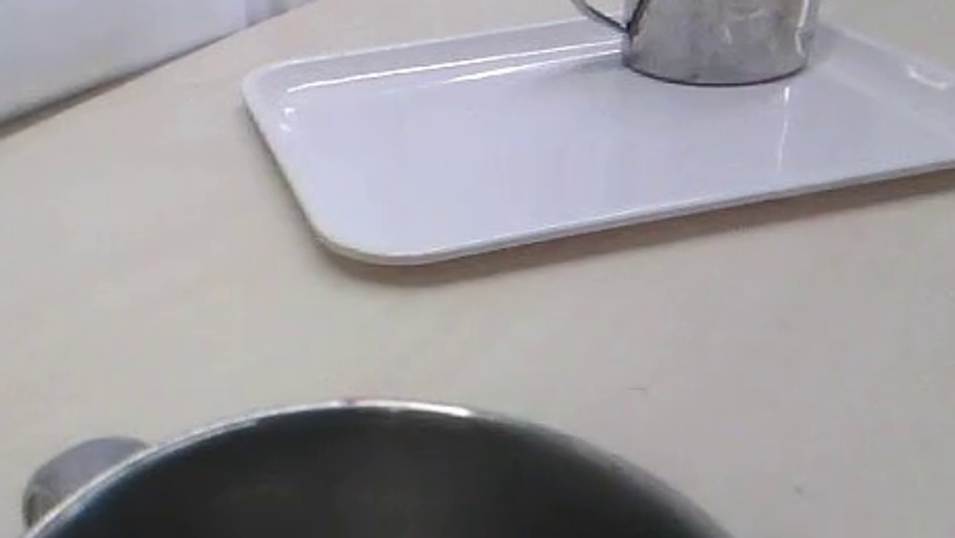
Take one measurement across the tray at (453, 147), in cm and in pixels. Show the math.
True size ≈ 26.4 cm
Opposite edges: (285, 172), (953, 74)
Apparent size = √((953 - 285)² + (172 - 74)²) = 675 px
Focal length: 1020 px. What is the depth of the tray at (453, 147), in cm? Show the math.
Distance = focal length × true size / apparent size = 1020 × 26.4 / 675 = 39.9 cm
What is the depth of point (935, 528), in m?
0.21
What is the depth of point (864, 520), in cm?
21.7
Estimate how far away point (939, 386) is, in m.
0.25
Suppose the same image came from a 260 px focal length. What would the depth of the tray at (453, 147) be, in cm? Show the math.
Distance = focal length × true size / apparent size = 260 × 26.4 / 675 = 10.2 cm
